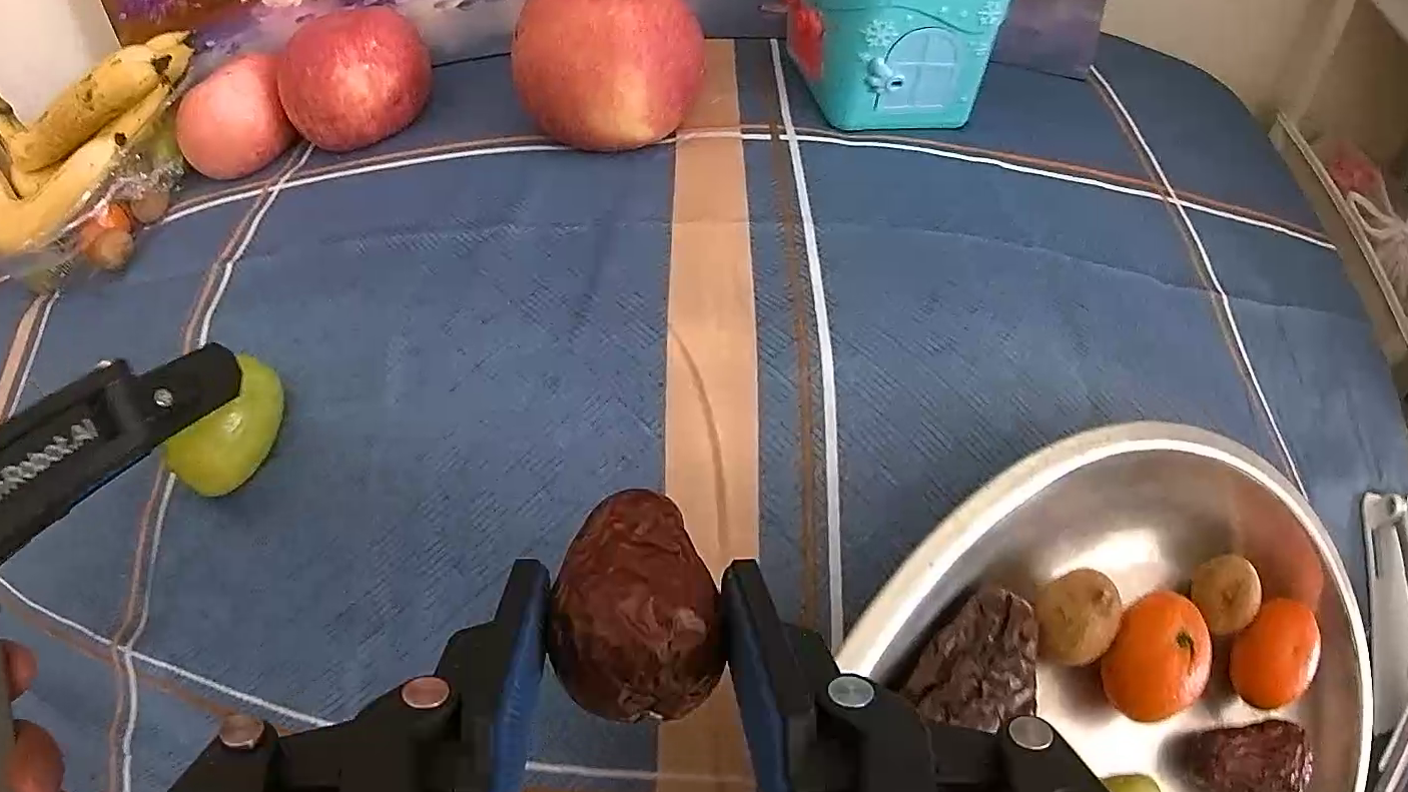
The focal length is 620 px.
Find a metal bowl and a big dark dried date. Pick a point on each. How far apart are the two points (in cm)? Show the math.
Metal bowl: at (1135, 502), depth ~ 13.0 cm
Big dark dried date: at (634, 615), depth ~ 10.1 cm
Difference in the image plane ~ 14.3 cm
Depth difference = 13.0 - 10.1 = 2.9 cm
Distance = sqrt(difference in the image plane**2 + depth difference**2) = sqrt(14.3**2 + 2.9**2) = 14.6 cm
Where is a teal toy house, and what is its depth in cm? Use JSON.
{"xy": [890, 27], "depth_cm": 17.3}
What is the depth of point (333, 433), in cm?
18.6
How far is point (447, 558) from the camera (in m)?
0.165
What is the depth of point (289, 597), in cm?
16.6
